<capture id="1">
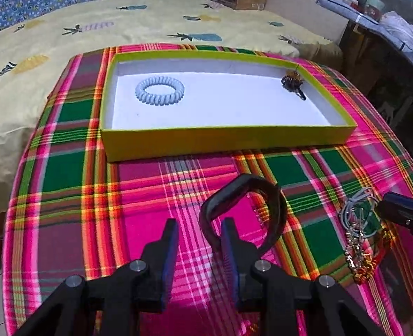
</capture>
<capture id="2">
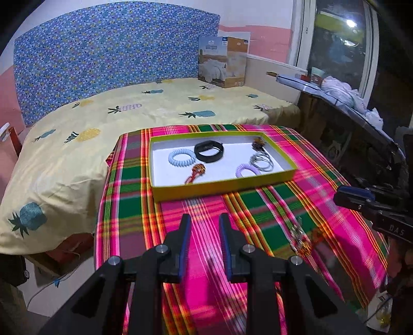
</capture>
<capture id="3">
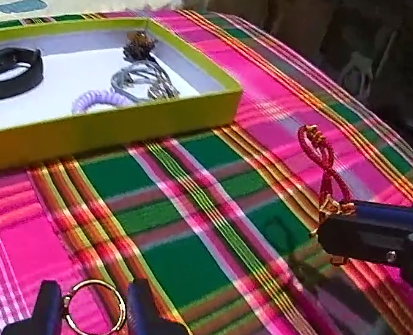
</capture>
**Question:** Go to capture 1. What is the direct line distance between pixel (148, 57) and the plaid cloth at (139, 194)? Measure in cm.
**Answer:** ~18.4 cm

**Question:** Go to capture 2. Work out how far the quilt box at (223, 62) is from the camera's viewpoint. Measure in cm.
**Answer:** ~112.4 cm

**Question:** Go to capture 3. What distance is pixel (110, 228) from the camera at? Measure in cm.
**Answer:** ~19.3 cm

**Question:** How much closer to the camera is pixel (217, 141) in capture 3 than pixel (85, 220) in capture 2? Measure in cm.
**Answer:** 9.0 cm

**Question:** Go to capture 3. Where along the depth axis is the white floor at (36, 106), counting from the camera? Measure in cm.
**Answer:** ~25.3 cm

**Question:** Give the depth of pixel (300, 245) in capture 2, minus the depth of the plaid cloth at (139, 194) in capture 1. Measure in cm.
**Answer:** 4.3 cm

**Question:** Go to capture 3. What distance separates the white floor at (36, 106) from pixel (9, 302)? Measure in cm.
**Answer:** ~15.8 cm

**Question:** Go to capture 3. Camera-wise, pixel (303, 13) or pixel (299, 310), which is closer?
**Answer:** pixel (299, 310)

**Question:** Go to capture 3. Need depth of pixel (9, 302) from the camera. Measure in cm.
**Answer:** ~14.3 cm

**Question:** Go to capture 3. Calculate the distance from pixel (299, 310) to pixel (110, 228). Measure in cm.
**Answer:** ~11.4 cm

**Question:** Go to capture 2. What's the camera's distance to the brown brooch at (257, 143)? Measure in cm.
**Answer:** ~36.1 cm

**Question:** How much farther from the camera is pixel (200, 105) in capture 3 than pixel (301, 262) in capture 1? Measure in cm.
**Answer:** 13.1 cm

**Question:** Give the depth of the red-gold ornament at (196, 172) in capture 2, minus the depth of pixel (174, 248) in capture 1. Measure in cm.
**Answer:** 18.0 cm

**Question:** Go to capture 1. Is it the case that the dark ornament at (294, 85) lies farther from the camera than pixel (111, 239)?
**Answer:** yes

